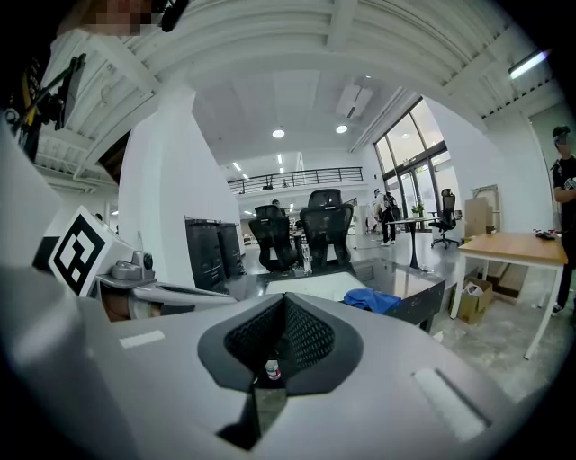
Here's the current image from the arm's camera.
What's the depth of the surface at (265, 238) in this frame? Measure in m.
The depth is 1.63 m.
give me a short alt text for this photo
fisheye view of a bright, white workspace
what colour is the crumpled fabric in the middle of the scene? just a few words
bright blue
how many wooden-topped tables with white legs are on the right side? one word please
one
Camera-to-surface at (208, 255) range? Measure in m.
Its depth is about 1.30 m.
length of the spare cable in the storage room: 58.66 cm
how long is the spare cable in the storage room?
the spare cable is 58.66 cm long.
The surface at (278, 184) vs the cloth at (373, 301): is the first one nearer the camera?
No
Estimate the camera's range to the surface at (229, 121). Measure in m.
The depth is 4.15 m.
